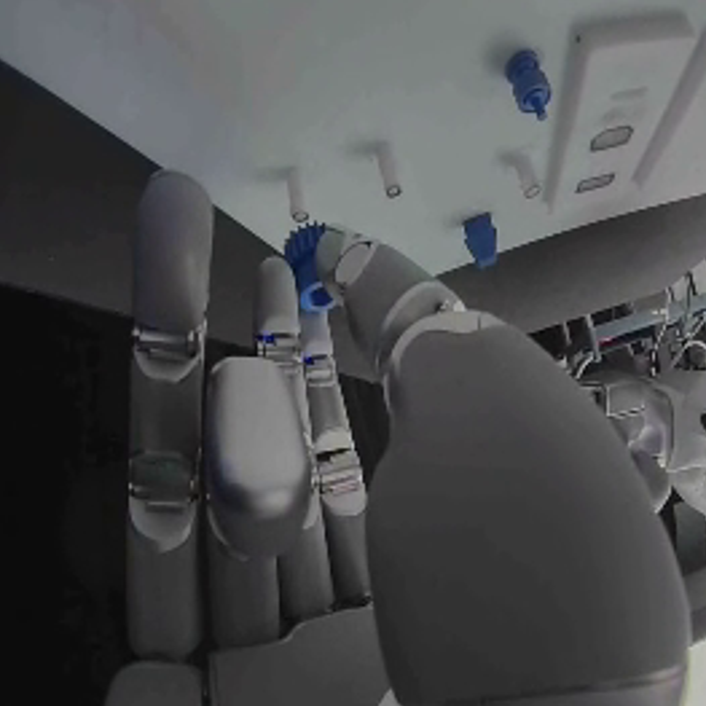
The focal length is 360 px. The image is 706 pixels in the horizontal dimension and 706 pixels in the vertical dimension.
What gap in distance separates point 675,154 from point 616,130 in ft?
0.224

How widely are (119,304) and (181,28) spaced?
0.180m

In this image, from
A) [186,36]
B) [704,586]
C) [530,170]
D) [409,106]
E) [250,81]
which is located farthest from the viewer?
[704,586]

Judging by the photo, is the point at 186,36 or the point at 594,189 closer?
the point at 186,36

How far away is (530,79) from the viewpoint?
111 mm

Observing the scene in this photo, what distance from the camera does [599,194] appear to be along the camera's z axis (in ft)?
0.638

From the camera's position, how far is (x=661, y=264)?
37.4 cm

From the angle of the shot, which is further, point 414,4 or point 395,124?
point 395,124

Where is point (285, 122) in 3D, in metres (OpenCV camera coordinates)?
(-0.026, -0.070, 0.127)

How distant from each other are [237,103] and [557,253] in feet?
0.975

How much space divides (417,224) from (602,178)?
0.117 meters

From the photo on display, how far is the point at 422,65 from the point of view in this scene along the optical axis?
0.378ft

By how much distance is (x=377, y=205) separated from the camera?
191mm

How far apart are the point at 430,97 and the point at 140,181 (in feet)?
0.405

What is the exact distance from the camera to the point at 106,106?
0.317ft

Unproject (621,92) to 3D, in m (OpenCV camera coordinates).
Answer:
(0.113, -0.095, 0.115)

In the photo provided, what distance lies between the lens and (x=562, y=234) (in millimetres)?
270

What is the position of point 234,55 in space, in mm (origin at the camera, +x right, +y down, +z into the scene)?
(-38, -75, 98)

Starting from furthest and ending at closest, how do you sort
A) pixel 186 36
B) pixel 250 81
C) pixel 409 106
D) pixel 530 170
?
pixel 530 170, pixel 409 106, pixel 250 81, pixel 186 36

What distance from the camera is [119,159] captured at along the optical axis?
12.3 centimetres

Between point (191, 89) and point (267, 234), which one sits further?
point (267, 234)

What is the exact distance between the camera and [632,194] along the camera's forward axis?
0.666ft

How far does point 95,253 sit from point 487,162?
21.0 centimetres
